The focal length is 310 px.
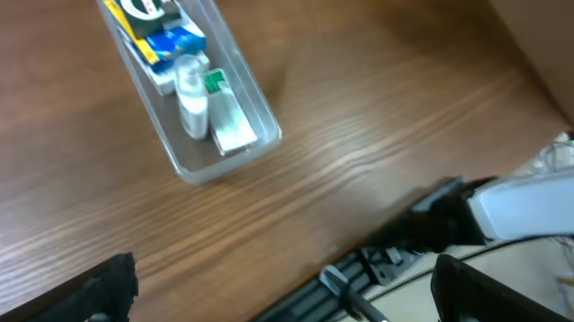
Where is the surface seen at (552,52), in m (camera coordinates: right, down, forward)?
(0.578, -0.236, 0.662)

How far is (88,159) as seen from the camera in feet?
1.309

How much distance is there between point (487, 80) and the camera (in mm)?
647

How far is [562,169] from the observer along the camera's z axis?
284mm

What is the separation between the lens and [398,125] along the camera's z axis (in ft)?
1.803

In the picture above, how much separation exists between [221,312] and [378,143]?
0.354m

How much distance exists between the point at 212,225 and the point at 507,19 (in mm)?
797

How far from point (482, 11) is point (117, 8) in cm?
75.9

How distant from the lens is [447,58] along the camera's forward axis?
633mm

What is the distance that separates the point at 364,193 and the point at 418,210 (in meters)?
0.085

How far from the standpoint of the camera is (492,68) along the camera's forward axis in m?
0.663

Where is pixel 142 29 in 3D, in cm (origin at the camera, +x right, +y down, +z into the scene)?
(-18.3, -16.6, 38.8)

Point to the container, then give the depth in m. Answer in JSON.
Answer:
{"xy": [200, 170], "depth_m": 0.433}

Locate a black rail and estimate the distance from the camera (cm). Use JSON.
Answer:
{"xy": [362, 284], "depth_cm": 42.9}

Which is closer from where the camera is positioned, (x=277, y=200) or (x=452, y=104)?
(x=277, y=200)

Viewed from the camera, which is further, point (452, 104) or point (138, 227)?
point (452, 104)

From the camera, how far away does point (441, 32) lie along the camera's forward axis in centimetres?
65.0

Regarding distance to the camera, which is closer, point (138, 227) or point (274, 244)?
point (138, 227)

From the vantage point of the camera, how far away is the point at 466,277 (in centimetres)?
7.9
